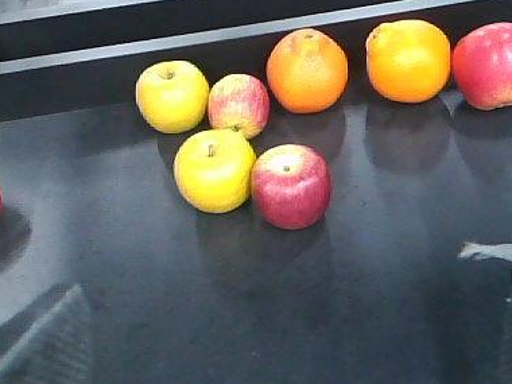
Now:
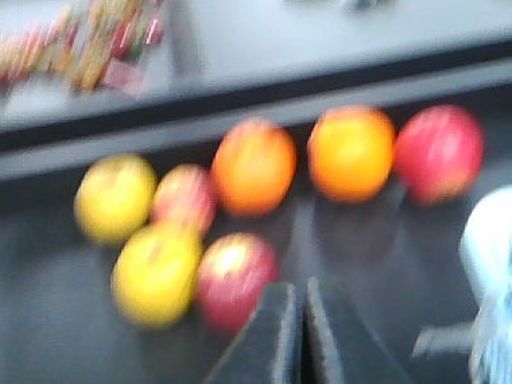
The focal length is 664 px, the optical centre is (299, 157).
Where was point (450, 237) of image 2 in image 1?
[505, 150]
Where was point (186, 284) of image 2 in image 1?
[243, 182]
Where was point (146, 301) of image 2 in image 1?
[204, 193]
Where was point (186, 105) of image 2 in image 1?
[242, 1]
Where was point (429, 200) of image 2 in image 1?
[485, 109]
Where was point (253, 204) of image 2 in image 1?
[308, 106]
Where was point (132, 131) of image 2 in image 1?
[188, 25]
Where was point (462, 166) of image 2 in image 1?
out of view
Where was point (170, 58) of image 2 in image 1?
out of view
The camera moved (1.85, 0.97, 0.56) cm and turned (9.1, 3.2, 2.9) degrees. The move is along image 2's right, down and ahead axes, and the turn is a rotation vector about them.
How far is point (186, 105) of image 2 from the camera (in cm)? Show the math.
Match in image 1: (242, 1)
Lens distortion: small
Without the rotation = (242, 1) rotated by (-9.1, -3.2, -2.9) degrees = (201, 112)
Disparity in x = 201 - 186 = 15 px
Pixels from centre = 201 - 299 = -98 px
Depth = (focal length · move right - pixels from centre · move ahead) / disparity = (664 · 1.85 - (-98) · 0.56) / 15 = (1228.4 - (-54.88)) / 15 = 1283.28 / 15 = 85.6 cm
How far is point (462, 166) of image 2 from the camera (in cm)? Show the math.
Match in image 1: out of view, so can't triangulate
Estimated depth ≈ 70.3 cm
